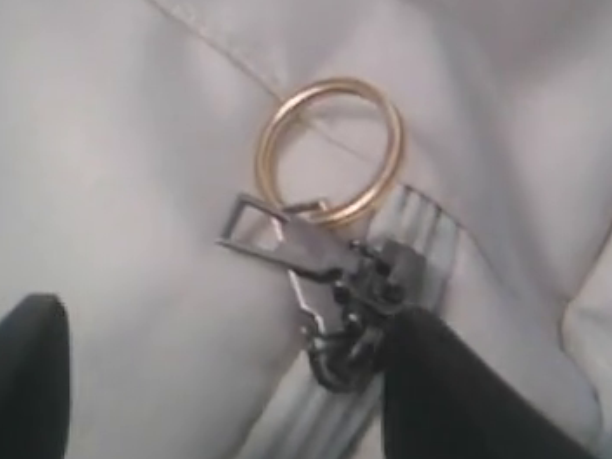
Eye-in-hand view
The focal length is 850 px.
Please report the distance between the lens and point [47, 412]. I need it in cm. 10.5cm from the camera.
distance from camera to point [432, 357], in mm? 105mm.
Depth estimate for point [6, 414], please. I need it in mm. Somewhere near 88mm.
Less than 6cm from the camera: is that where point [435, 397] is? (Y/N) N
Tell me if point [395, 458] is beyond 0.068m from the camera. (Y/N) Y
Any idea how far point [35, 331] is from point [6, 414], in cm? Approximately 1.5cm.
